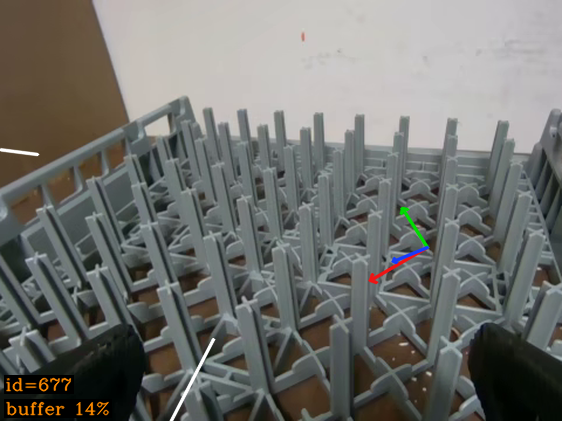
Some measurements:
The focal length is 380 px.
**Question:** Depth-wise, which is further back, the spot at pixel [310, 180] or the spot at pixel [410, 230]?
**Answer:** the spot at pixel [310, 180]

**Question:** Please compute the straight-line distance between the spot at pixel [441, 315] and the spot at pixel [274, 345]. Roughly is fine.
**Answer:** 122 millimetres

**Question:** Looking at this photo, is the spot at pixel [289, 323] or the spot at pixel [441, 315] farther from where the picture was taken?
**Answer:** the spot at pixel [289, 323]

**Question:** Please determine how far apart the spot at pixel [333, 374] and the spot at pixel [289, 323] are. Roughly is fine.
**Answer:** 75 millimetres

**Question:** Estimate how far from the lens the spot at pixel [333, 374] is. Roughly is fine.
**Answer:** 210 millimetres

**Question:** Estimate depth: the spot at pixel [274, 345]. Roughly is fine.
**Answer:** 282 millimetres

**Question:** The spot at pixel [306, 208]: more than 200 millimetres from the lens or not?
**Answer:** yes

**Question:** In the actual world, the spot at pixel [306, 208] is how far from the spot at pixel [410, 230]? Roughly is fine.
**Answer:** 129 millimetres

